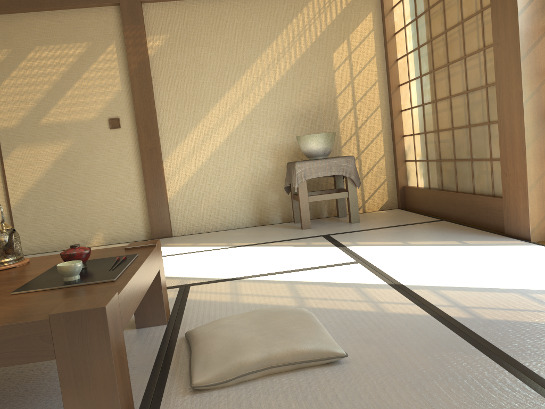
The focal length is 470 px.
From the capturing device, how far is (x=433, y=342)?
1540mm

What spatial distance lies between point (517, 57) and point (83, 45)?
366 cm

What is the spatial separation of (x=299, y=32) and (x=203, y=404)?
4.02m

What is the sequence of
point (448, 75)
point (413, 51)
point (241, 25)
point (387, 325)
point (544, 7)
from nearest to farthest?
point (387, 325), point (544, 7), point (448, 75), point (413, 51), point (241, 25)

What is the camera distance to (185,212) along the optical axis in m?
4.65

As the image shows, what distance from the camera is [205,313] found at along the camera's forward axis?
2.10 m

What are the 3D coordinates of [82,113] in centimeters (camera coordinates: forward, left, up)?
(447, 180, 86)

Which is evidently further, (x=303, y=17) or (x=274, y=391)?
(x=303, y=17)

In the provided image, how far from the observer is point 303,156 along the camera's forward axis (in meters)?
4.73

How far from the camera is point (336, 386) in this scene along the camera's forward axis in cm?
132

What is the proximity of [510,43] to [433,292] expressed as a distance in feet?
5.42

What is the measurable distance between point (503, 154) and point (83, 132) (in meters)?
3.61

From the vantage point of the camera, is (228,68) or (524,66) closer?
(524,66)

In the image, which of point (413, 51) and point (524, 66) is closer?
point (524, 66)

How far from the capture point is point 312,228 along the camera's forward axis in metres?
4.15

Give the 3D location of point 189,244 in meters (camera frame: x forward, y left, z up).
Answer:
(4.01, 0.71, -0.34)

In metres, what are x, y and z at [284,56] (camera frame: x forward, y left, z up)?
(4.62, -0.12, 1.45)

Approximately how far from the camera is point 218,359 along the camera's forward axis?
1.44m

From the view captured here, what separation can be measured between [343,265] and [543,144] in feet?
4.48

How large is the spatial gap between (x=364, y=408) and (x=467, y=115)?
9.36 feet

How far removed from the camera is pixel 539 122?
273 cm

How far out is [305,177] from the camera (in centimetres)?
407

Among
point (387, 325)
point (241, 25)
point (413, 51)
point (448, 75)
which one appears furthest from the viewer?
point (241, 25)
